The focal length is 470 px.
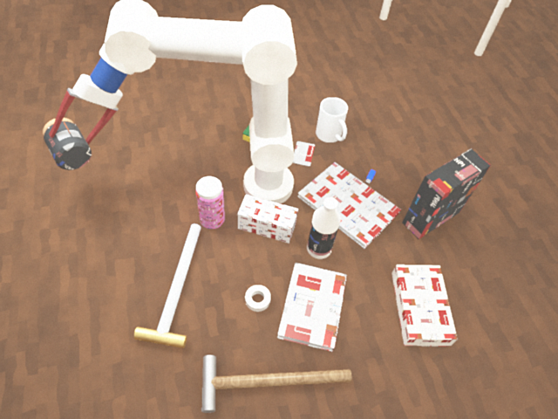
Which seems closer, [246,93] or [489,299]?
[489,299]

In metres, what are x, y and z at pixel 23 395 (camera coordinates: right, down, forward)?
(-0.524, 0.381, 0.964)

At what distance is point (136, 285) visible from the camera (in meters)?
1.119

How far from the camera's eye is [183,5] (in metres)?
1.784

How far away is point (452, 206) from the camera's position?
1.204 meters

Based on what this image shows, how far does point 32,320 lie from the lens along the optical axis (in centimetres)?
105.5

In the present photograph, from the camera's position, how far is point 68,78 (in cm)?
151.4

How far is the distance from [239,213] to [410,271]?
0.439 m

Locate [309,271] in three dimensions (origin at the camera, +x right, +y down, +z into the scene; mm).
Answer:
(75, 149, 1142)

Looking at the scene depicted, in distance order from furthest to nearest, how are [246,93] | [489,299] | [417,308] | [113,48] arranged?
1. [246,93]
2. [489,299]
3. [417,308]
4. [113,48]

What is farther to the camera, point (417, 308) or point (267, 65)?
point (417, 308)

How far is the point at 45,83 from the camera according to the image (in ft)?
4.909

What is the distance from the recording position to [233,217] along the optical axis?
1245 millimetres

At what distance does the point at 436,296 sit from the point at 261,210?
0.463m

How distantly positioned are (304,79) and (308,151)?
0.322 metres

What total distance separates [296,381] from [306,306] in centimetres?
17.1

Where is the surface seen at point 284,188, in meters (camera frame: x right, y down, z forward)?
(0.015, -0.058, 1.268)

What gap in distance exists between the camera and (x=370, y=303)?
1128 mm

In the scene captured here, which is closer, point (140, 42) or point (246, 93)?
point (140, 42)

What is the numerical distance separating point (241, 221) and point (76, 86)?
48.6cm

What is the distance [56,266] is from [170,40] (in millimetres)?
603

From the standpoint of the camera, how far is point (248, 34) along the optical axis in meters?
0.898

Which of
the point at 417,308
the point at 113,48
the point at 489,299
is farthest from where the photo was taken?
the point at 489,299
